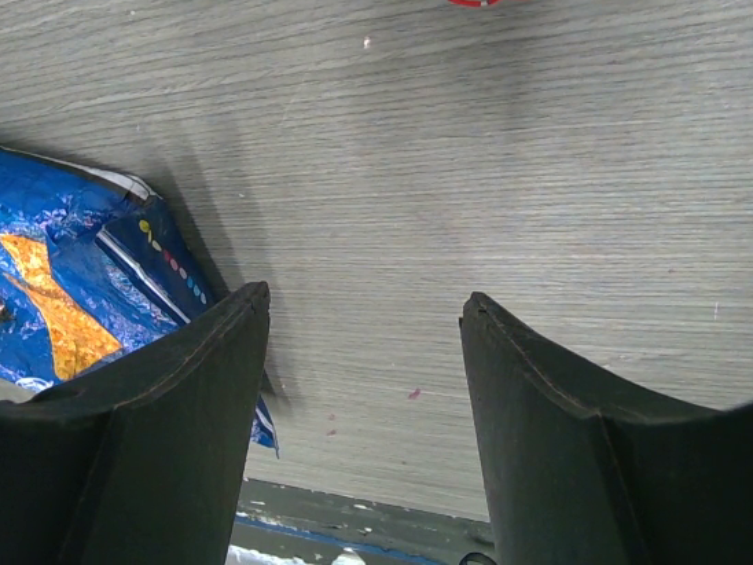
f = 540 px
How far does the TCP still need to travel forward to reach the level of the blue chip bag near (63, 268)?
a: 0.060 metres
b: 0.042 metres
c: 0.085 metres
d: 0.119 metres
-> a
